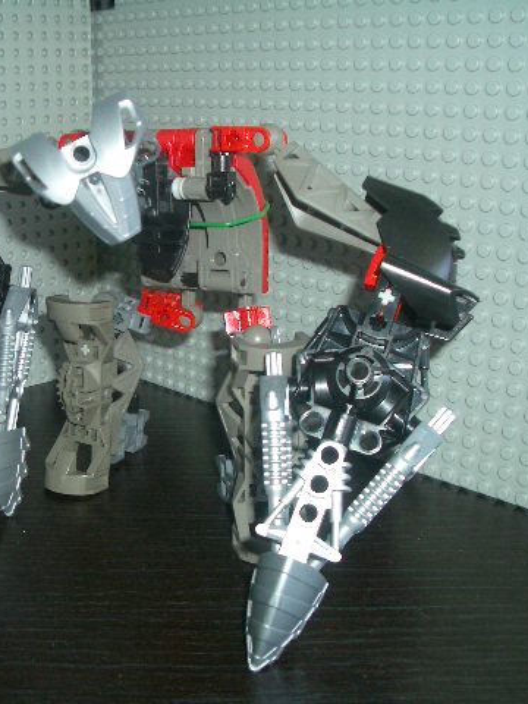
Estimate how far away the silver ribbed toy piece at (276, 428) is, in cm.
24.6
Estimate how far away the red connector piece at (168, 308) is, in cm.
32.2
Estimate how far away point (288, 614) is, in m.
0.242
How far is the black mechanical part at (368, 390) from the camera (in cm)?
25.1
